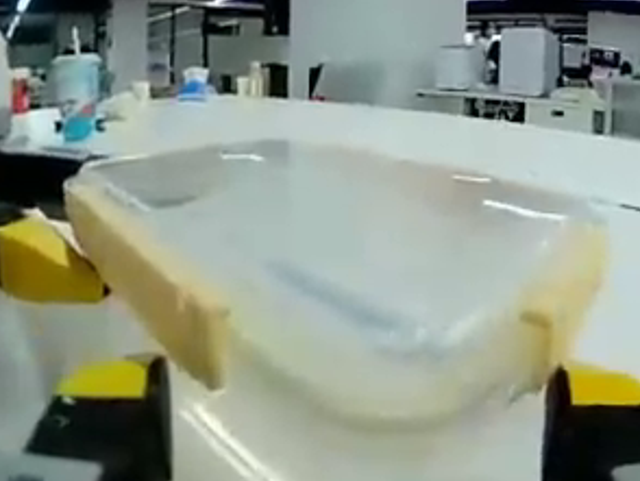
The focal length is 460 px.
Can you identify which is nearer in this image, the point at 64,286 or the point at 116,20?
the point at 64,286

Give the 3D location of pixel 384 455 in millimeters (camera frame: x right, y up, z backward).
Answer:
(21, -75, -145)

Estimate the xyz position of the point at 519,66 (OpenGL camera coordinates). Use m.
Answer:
(1.133, 0.965, -2.292)

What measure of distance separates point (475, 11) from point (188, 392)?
20.352 ft

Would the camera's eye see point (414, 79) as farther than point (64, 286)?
Yes

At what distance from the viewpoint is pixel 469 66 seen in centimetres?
256.0

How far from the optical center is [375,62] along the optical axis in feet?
9.738

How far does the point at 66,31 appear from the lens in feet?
15.873

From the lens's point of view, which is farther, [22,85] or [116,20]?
[116,20]

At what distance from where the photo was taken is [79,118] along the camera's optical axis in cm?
73.3

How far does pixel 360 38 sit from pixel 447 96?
83.5 cm

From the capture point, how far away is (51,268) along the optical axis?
0.140 meters

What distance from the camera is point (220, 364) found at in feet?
0.314

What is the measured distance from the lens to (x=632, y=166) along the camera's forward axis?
585mm

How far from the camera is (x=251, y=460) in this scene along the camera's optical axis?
14.3 cm

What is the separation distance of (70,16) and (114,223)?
631.2 cm

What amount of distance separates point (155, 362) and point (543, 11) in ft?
20.707

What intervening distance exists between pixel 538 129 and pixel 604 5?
5.872 metres

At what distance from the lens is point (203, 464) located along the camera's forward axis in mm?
139

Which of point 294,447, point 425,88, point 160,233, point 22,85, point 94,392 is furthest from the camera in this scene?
point 425,88

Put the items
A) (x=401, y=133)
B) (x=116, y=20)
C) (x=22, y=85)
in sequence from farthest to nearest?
(x=116, y=20) > (x=22, y=85) > (x=401, y=133)

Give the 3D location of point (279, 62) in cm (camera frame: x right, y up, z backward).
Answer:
(-38.0, 160.3, -392.3)

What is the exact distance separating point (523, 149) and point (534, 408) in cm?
64.4
